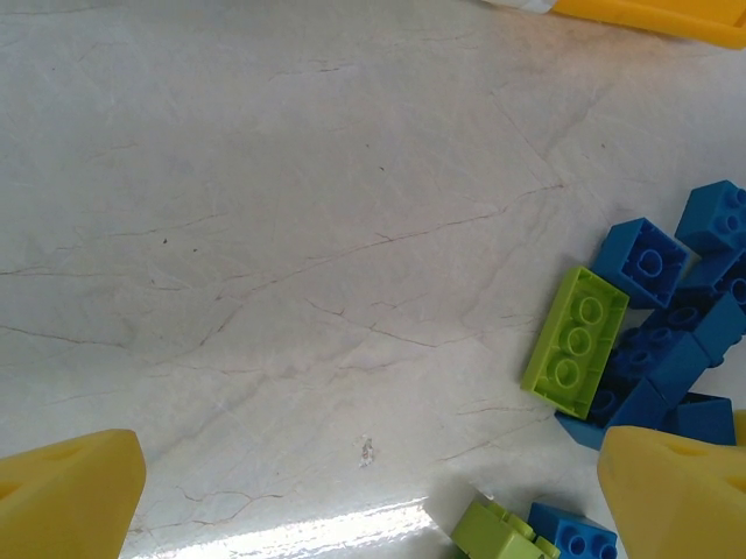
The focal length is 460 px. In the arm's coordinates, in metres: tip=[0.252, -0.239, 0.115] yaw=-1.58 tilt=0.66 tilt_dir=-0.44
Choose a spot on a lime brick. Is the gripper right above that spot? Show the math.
Lime brick: at (575, 340)
Going straight down, the gripper lands at: (295, 399)
Offset right in the picture ≈ 0.127 m
Offset up in the picture ≈ 0.022 m
Picture right, in the arm's axes = (cos(yaw), sin(yaw)) = (cos(-1.58), sin(-1.58)) = (-0.009, -1.000)
Picture up, in the arm's axes = (-sin(yaw), cos(yaw)) = (1.000, -0.009)
Move = offset right × picture right + offset up × picture up = 0.127 × (-0.009, -1.000) + 0.022 × (1.000, -0.009) = (0.021, -0.127) m
New position = tip + move = (0.252, -0.239) + (0.021, -0.127) = (0.273, -0.366) m
Length of the move = √(0.021² + (-0.127)²) = 0.129 m
Lined up (within 0.02 m)? 0.129 ≥ 0.02, so no
